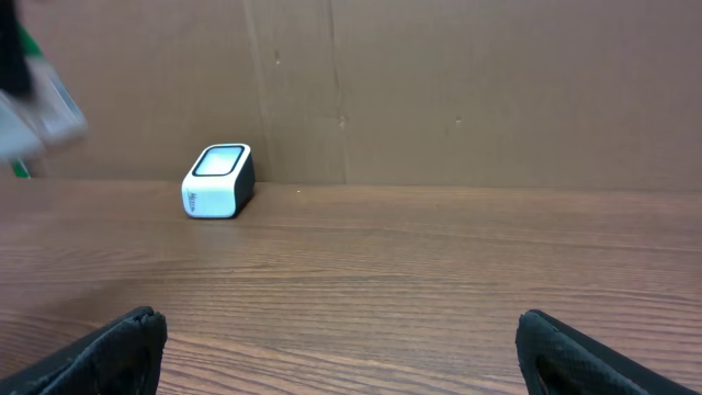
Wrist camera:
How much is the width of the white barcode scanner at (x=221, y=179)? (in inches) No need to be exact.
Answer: Probably around 4 inches.
